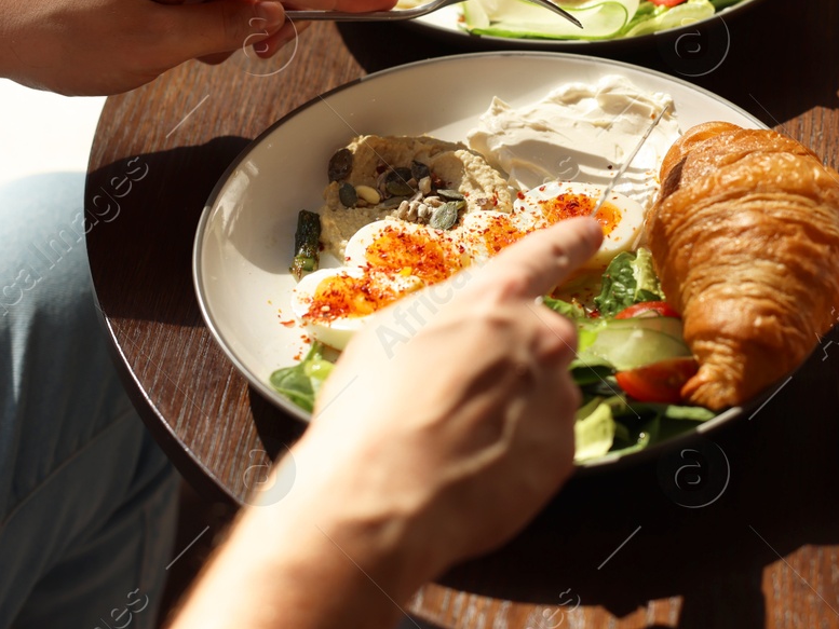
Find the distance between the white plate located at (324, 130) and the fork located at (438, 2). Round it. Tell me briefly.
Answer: approx 0.08 metres
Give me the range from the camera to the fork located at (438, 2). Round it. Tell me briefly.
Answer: Approximately 0.75 metres.
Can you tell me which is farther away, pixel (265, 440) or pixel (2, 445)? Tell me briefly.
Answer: That would be pixel (2, 445).
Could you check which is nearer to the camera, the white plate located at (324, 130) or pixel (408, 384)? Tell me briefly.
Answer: Pixel (408, 384).
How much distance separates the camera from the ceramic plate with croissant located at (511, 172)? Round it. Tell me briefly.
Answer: Somewhere near 0.72 metres.
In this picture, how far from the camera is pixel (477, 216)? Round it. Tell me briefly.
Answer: Around 0.69 metres.
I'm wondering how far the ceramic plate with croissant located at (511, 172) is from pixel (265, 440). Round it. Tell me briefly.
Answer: About 0.16 metres apart.
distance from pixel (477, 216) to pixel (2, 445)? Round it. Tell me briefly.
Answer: Around 0.24 metres, point to point.
